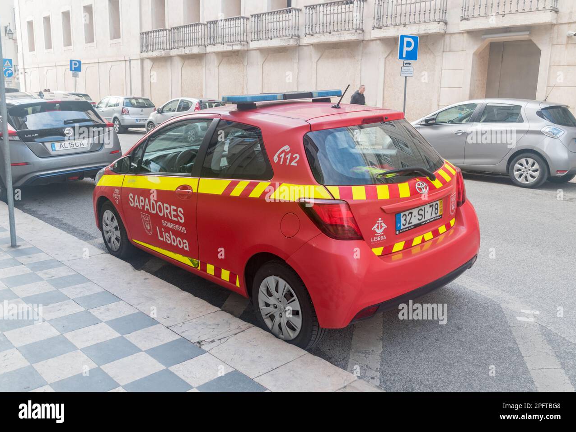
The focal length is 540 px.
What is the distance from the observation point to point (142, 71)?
3274 centimetres

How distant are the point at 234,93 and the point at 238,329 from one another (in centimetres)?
2458

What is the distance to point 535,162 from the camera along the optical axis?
9.74 metres

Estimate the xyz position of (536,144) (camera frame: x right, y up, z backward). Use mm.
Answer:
(4389, 1267, -9620)

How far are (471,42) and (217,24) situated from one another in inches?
547

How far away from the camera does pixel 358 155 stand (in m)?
3.53

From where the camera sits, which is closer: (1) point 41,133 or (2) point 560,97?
(1) point 41,133

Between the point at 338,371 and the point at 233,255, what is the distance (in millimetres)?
1129

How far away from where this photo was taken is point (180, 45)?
97.3ft

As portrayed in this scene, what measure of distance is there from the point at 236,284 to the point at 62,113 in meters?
6.03

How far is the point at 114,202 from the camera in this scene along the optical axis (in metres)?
5.30

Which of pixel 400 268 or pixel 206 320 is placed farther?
pixel 206 320

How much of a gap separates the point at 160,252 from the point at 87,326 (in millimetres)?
1044

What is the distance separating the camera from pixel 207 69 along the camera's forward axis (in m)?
28.7

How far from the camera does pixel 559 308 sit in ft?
14.2

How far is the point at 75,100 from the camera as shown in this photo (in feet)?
29.4

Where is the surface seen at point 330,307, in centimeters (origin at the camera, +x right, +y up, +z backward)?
(25, -55, -325)

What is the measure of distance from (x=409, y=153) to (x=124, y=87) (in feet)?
110

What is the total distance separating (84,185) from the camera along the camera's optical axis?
1004 cm

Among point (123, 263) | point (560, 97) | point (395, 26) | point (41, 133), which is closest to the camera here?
point (123, 263)

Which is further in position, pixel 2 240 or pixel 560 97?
pixel 560 97

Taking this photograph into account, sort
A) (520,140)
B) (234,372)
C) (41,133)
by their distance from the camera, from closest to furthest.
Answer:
(234,372), (41,133), (520,140)

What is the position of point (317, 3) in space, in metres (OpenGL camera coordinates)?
(1.21, 8.77, -22.47)
